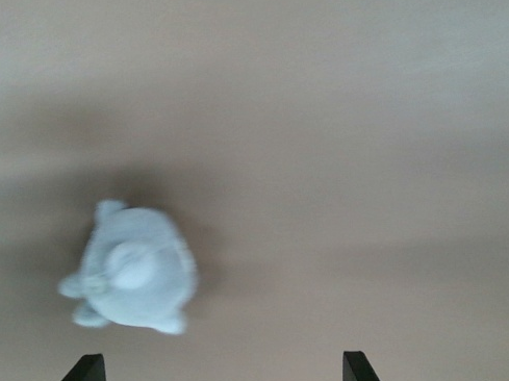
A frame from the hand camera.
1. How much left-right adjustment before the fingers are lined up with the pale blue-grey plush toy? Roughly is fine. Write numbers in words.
seven centimetres left
